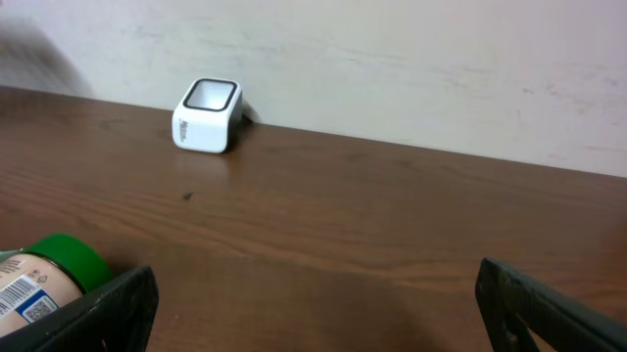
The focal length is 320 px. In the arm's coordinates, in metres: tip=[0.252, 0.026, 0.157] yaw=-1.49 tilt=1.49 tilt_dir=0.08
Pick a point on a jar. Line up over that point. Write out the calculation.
Jar: at (51, 273)
Going straight down, the gripper lands: below the picture
Gap right in the picture ~ -0.168 m
Gap up in the picture ~ 0.085 m
Picture right, in the arm's axes = (cos(yaw), sin(yaw)) = (cos(-1.49), sin(-1.49)) = (0.081, -0.997)
Picture up, in the arm's axes = (-sin(yaw), cos(yaw)) = (0.997, 0.081)
Move = gap right * picture right + gap up * picture up = -0.168 * (0.081, -0.997) + 0.085 * (0.997, 0.081) = (0.071, 0.174) m
New position = tip + move = (0.252, 0.026) + (0.071, 0.174) = (0.323, 0.200) m
Length of the move = sqrt(0.071**2 + 0.174**2) = 0.188 m
Lined up to begin with (within 0.02 m)? 0.188 >= 0.02, so no
